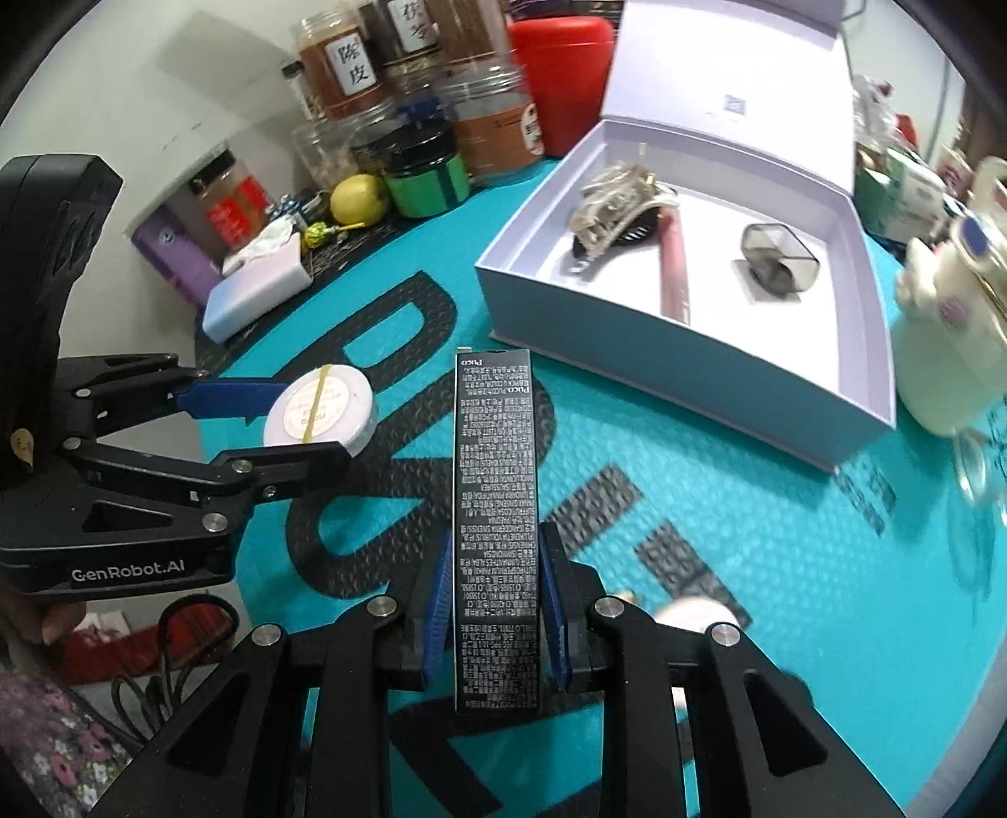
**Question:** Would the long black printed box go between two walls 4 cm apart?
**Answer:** Yes

